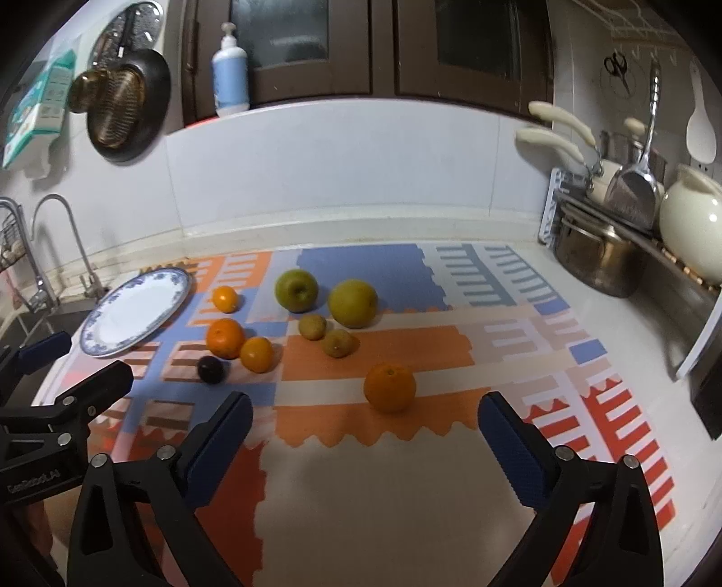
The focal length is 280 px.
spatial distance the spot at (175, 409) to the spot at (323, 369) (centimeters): 15
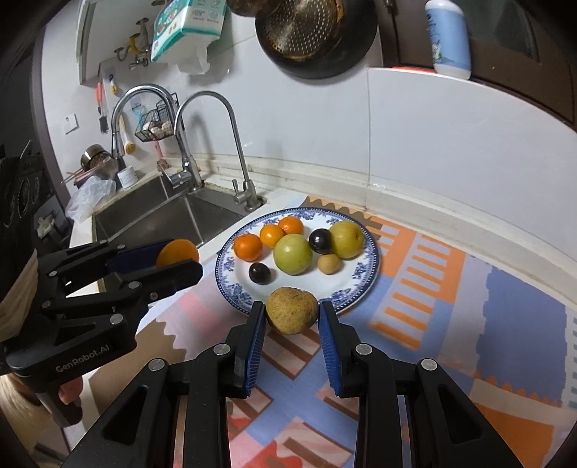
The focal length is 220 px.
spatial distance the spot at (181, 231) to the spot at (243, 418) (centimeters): 39
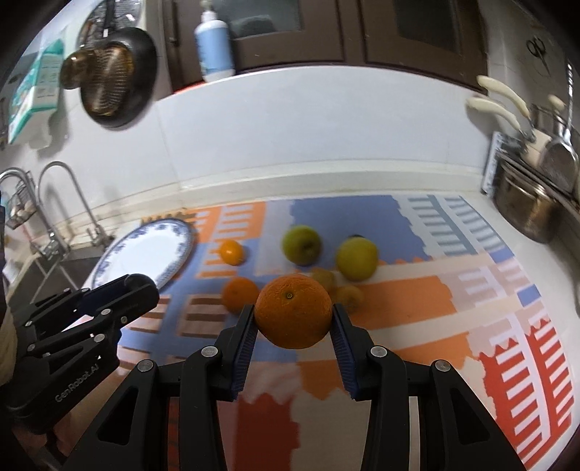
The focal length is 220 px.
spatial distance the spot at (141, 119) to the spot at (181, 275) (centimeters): 33
